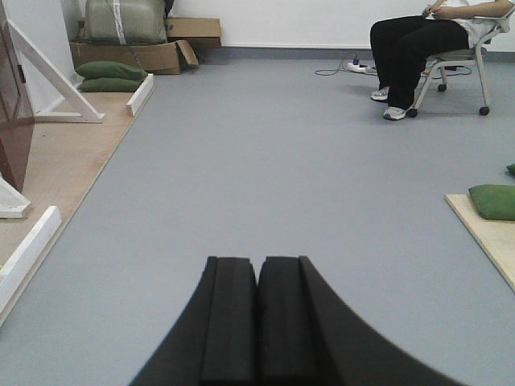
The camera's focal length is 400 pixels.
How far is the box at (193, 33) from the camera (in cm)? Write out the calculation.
Actual size ≈ 24.1 cm
Edge pixels: (193, 18), (193, 47)
Size in the image = 47 - 18 = 29 px
Depth = focal length · actual size / size in the image = 400 · 24.1 / 29 = 332.4 cm
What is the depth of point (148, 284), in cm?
131.6
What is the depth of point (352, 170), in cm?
200.6
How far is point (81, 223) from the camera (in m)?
1.59
